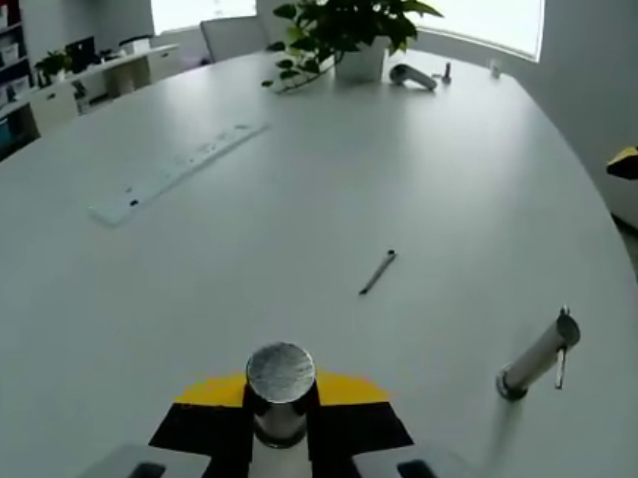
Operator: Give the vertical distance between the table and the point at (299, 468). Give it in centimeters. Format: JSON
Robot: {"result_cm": 0.0}
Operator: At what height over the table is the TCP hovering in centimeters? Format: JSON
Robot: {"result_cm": 5.3}
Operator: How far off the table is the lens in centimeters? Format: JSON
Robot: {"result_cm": 17.4}
